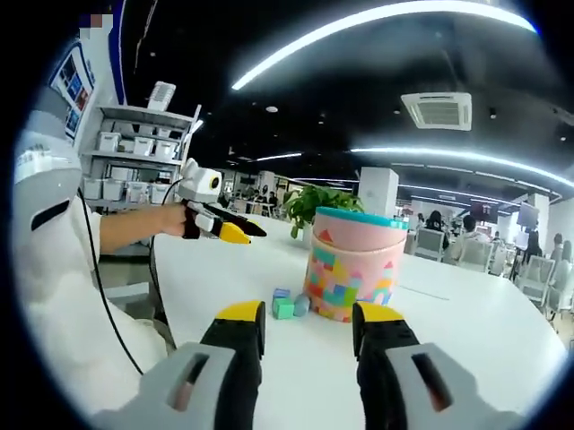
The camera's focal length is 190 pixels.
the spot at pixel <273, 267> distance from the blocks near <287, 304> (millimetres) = 263
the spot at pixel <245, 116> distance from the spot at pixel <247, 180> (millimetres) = 2900
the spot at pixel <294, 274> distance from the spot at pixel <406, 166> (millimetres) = 5406
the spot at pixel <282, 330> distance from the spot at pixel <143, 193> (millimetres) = 2296
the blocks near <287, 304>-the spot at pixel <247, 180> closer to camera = blocks near <287, 304>
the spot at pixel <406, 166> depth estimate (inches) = 184.0
